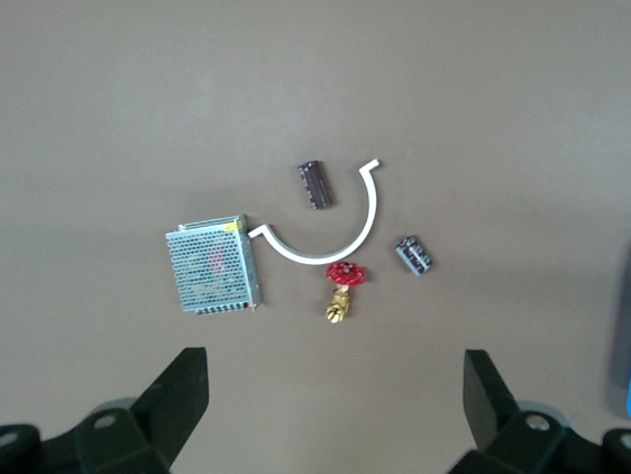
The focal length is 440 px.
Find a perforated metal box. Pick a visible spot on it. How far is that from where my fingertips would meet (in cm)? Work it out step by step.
Where the fingertips would meet: at (335, 373), depth ≈ 16.4 cm
Perforated metal box: at (210, 252), depth ≈ 57.4 cm
Ahead = object depth − fingertip depth = 57.4 − 16.4 = 41.0 cm
Right of the fingertips ≈ -19.1 cm
Down from the fingertips ≈ -0.6 cm
Straight-line distance = √(ahead² + right² + down²) = √(41.0² + (-19.1)² + (-0.6)²) = 45.2 cm
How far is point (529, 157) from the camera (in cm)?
57.0
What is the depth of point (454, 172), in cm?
57.9
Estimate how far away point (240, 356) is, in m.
0.631
